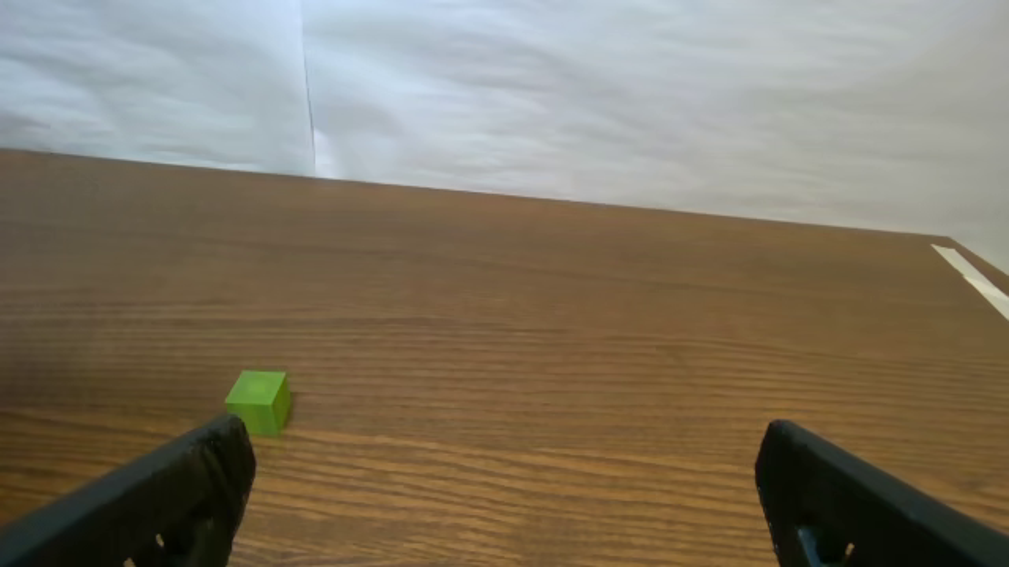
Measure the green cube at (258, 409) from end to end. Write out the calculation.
Actual size ≈ 3.8 cm
Endpoints: (258, 370), (258, 435)
Size in pixels = 435 − 370 = 65 px
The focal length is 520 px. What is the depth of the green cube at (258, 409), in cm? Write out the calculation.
Depth = focal length × actual size / size in pixels = 520 × 3.8 / 65 = 30.4 cm
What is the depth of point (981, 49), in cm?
54.0
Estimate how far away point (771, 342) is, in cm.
43.1
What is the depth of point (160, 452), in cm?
8.0
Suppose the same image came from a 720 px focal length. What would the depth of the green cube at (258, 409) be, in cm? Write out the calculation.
Depth = focal length × actual size / size in pixels = 720 × 3.8 / 65 = 42.1 cm
